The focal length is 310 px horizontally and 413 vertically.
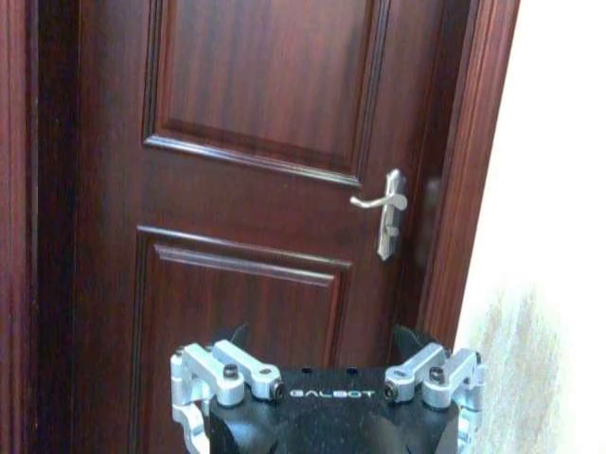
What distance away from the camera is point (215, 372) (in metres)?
0.148

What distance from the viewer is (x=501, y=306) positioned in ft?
2.175

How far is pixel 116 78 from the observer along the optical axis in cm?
61.4

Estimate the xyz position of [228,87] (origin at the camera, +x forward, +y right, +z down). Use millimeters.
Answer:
(642, -165, -220)

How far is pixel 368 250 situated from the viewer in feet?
2.362

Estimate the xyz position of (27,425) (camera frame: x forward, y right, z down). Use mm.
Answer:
(594, -536, 281)

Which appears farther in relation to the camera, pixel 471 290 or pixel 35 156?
pixel 471 290

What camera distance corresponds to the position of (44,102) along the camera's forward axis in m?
0.533

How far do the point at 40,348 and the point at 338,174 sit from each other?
2.108 feet

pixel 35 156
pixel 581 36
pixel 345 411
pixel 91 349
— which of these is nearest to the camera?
pixel 345 411

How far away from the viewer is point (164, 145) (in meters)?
0.641

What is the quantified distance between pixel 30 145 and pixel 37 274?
0.569 ft

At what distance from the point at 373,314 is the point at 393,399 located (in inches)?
24.72

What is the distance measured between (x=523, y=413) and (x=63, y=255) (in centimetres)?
101.7

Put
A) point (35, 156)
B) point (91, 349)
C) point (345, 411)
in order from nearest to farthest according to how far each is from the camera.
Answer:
point (345, 411)
point (35, 156)
point (91, 349)

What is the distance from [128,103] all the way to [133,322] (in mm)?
352

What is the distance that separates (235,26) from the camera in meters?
0.628

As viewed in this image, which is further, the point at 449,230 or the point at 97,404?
the point at 97,404

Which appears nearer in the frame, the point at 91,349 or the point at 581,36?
the point at 581,36

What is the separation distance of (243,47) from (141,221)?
348mm

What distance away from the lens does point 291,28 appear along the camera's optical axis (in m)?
0.640

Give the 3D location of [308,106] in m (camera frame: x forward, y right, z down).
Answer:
(0.664, 0.000, -0.197)

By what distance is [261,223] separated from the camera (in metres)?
0.686
